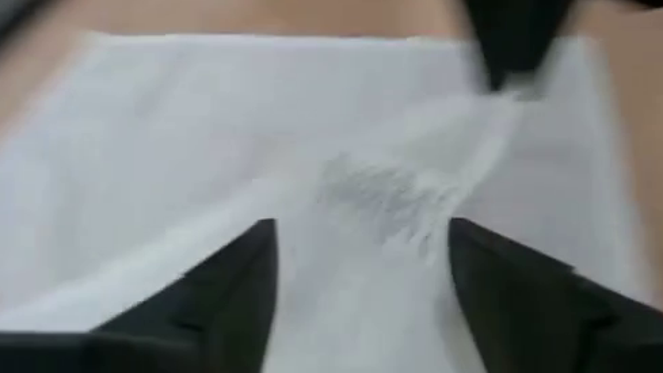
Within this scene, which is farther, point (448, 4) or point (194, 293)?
point (448, 4)

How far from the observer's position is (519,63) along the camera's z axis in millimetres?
135

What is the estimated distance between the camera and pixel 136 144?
1.130ft

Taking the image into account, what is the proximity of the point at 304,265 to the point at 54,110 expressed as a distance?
294 millimetres

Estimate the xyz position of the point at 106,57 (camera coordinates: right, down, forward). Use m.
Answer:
(-0.228, -0.130, 0.432)

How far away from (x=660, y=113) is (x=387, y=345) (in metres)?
0.23

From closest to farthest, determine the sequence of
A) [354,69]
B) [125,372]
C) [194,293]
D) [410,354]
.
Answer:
[125,372]
[194,293]
[410,354]
[354,69]

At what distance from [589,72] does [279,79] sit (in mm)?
236

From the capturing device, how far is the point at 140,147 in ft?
1.12

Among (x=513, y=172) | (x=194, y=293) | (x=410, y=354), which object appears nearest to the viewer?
(x=194, y=293)

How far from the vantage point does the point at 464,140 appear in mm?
297

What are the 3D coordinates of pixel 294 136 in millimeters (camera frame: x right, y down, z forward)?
(-27, -37, 324)

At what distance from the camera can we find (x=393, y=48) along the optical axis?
1.216ft

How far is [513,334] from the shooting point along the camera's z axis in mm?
78

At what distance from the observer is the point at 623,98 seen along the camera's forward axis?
0.976 feet

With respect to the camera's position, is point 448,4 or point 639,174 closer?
point 639,174

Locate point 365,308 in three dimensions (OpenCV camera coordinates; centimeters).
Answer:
(1.8, 6.5, 23.6)

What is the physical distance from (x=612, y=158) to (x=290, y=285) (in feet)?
0.69

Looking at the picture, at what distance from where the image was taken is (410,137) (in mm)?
306

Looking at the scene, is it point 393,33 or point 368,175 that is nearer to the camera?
point 368,175

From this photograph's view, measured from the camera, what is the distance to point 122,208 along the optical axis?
30.4 cm

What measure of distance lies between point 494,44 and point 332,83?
23.0 cm
